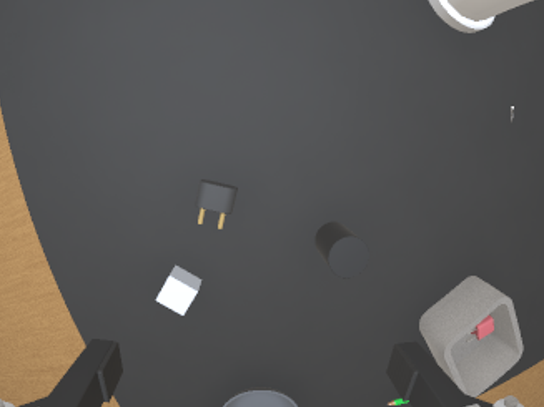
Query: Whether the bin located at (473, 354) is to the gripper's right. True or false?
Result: True.
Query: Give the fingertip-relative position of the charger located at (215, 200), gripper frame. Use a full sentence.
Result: To land the fingertips on the charger located at (215, 200), translate the gripper 0.025 metres left, 0.021 metres up and 0.201 metres forward.
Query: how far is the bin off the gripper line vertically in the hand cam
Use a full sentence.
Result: The up/down move of the end effector in its own frame that lines it up with the bin is 0.176 metres down.
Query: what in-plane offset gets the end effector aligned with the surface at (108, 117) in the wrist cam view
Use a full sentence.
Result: Lining up the fingers on the surface at (108, 117) means moving them 0.131 metres left and 0.101 metres up.
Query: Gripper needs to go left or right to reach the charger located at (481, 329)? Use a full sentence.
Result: Compared with the jaws, the charger located at (481, 329) is off to the right.
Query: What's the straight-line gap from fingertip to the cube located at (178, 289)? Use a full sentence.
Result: From the fingertips, the distance to the cube located at (178, 289) comes to 0.212 metres.
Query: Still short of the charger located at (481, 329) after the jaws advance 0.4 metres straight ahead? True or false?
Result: False.
